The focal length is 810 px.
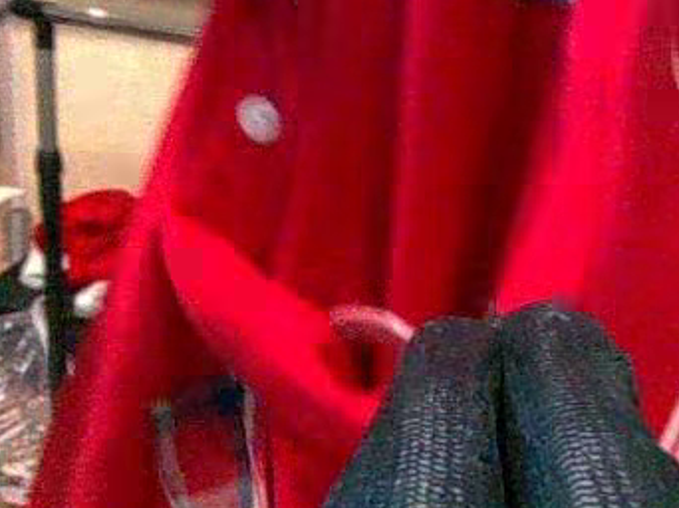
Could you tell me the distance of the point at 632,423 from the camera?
65 mm

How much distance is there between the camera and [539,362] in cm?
7.4

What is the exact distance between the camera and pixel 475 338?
8.2cm

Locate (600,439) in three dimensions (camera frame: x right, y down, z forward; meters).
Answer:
(0.021, 0.015, 0.063)

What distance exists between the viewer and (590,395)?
0.07 metres

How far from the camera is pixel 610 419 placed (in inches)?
2.55

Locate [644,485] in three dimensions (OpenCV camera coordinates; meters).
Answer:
(0.023, 0.018, 0.058)

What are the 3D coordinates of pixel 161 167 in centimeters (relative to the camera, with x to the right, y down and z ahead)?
(-5.5, -2.7, 25.5)

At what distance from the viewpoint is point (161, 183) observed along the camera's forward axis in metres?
0.25

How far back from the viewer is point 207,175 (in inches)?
9.84

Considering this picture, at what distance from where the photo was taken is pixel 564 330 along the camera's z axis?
0.08 meters

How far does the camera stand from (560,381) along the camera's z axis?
0.07 meters
